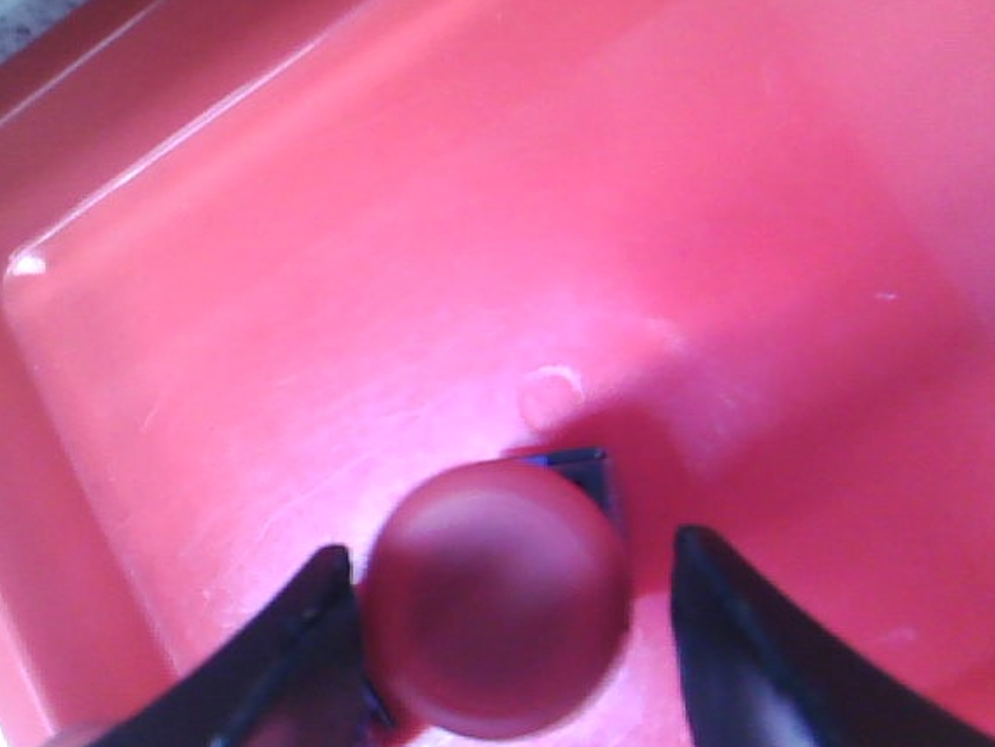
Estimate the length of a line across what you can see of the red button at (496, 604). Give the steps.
True size ≈ 3.6 cm
Endpoints: (477, 465), (516, 737)
Apparent size = √((516 - 477)² + (737 - 465)²) = 275 px
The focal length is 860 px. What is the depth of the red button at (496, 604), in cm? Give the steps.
Depth = focal length · true size / apparent size = 860 · 3.6 / 275 = 11.3 cm
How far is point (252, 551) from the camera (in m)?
0.209
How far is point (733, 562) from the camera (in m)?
0.102
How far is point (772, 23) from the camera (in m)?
0.193
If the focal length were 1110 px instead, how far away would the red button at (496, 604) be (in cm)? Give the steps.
Depth = focal length · true size / apparent size = 1110 · 3.6 / 275 = 14.5 cm
